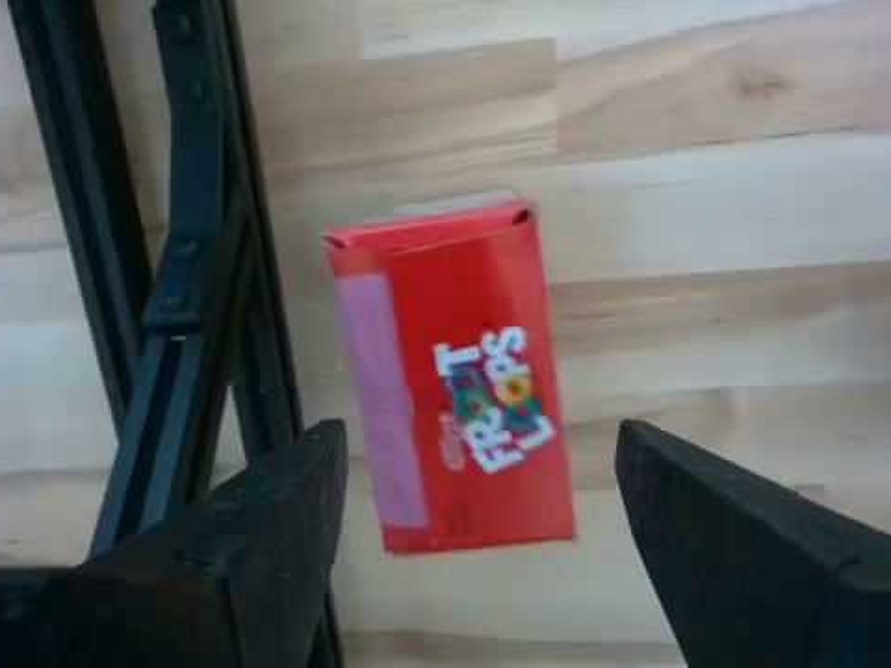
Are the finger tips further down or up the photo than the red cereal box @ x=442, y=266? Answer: Down.
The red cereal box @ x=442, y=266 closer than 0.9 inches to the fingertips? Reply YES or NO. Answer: NO.
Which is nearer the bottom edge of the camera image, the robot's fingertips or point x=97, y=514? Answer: Point x=97, y=514.
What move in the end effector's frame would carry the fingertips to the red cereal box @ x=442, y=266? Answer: 0.3 inches to the left, 1.2 inches up, 0.5 inches forward.
